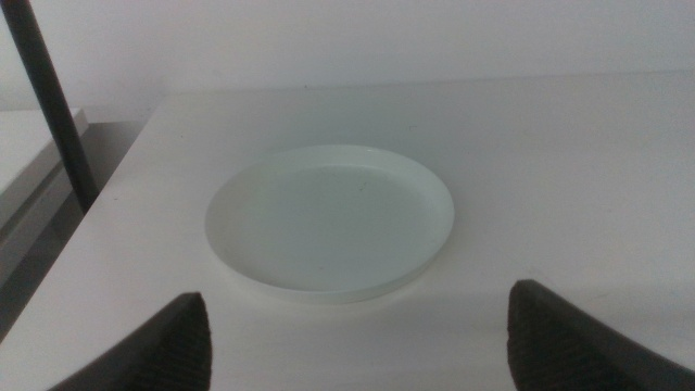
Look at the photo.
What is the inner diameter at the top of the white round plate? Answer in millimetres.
Roughly 178 millimetres.

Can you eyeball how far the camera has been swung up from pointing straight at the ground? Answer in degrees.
Roughly 57°.

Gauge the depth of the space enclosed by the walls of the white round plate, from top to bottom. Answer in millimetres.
Roughly 16 millimetres.

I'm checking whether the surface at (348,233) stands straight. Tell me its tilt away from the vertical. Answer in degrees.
Roughly 90°.

